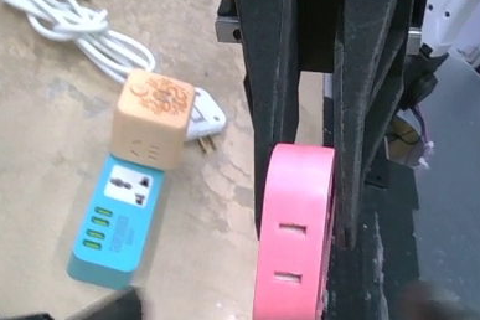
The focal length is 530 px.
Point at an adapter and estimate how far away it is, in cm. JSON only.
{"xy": [118, 218], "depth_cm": 41.9}
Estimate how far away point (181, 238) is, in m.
0.471
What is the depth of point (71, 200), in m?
0.442
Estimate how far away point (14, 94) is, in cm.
47.5
